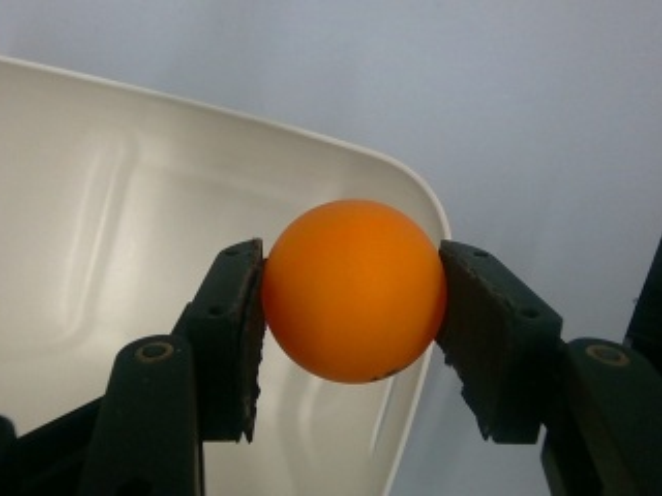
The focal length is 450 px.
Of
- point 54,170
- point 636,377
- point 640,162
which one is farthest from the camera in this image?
point 54,170

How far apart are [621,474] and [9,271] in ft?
1.189

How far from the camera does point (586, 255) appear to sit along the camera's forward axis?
29.2cm

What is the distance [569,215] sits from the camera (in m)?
0.292

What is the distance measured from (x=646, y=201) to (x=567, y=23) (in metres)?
0.122

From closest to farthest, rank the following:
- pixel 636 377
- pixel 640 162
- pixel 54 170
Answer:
pixel 636 377 < pixel 640 162 < pixel 54 170

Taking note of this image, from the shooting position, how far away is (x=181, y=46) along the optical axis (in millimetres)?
319

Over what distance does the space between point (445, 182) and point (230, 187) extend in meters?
0.148

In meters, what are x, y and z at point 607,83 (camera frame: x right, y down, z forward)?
(0.172, -0.103, 0.286)

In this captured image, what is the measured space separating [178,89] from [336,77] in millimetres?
115

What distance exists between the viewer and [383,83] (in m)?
0.303

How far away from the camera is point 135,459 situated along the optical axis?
0.048 m

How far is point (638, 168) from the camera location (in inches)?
11.25

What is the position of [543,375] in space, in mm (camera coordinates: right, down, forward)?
(34, 20, 73)

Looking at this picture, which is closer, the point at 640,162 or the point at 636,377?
the point at 636,377

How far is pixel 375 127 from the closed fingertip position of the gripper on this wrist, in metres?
0.212

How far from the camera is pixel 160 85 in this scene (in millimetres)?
323

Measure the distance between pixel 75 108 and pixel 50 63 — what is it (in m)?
0.093

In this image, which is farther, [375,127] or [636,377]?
[375,127]

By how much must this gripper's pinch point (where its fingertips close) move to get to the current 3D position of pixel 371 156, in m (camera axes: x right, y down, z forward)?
(0.009, -0.039, 0.043)

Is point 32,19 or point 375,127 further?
point 32,19

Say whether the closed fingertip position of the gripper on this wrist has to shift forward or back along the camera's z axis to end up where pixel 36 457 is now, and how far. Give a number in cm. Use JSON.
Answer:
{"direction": "back", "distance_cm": 5.5}

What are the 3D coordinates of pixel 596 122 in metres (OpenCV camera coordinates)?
(0.167, -0.079, 0.288)

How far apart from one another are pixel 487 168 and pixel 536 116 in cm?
4.4

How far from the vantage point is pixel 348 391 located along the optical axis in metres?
0.314

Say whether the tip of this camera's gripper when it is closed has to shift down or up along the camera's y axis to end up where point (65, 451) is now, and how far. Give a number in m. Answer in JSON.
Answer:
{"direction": "down", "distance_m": 0.021}

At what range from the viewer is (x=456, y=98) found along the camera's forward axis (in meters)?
0.297
